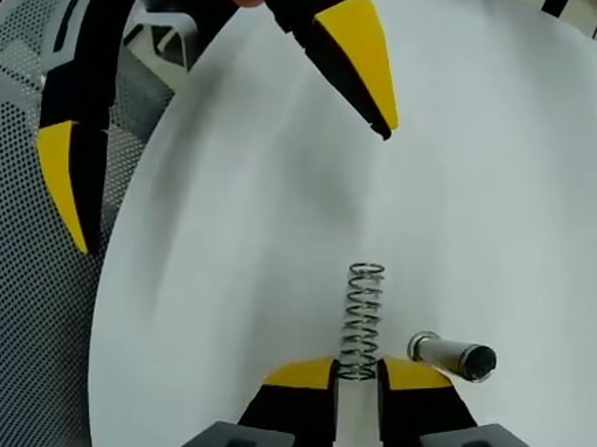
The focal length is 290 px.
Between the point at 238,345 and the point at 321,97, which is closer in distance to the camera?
the point at 238,345

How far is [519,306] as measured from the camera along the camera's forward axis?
0.363 ft

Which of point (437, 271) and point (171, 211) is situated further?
point (171, 211)

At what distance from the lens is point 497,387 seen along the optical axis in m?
0.099

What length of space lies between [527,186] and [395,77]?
0.112 meters

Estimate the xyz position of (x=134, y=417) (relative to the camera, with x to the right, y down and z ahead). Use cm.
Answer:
(-10.0, 10.7, 11.9)

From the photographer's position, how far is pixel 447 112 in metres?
0.155

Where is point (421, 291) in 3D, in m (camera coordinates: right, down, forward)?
(0.056, 0.032, 0.123)

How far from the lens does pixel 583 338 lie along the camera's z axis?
0.094 metres

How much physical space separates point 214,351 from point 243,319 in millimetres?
23

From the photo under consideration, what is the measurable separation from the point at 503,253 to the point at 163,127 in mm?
227

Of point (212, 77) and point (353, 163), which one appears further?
point (212, 77)

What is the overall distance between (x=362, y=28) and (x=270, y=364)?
0.450 feet

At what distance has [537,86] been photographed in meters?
0.158

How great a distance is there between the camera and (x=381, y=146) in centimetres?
15.2

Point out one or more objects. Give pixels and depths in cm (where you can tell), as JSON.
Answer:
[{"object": "small wire spring", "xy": [366, 306]}, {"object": "short metal pin", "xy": [455, 358], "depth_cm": 6.8}]

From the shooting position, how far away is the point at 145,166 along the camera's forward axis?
17.4 centimetres

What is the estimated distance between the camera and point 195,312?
13.5 cm
